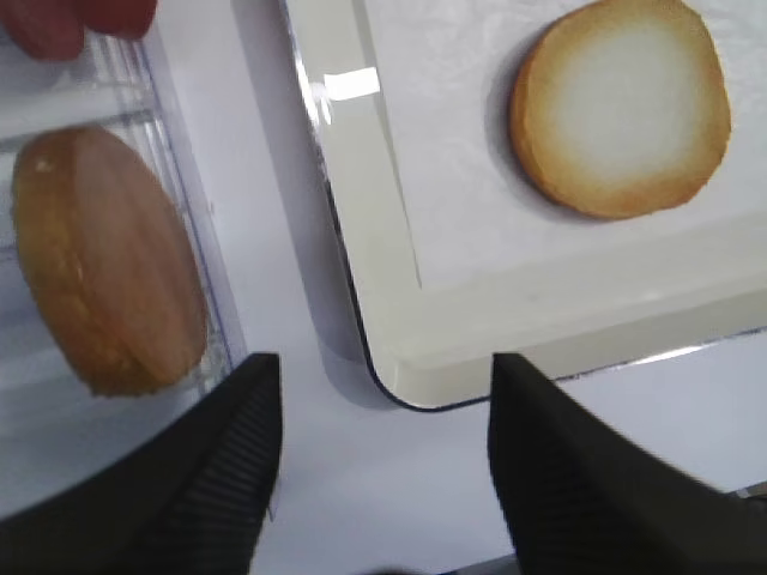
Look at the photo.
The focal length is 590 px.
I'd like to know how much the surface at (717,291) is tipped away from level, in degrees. 0
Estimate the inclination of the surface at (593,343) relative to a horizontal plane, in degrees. 64
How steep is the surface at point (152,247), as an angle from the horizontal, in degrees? 86
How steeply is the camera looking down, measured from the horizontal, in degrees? 77
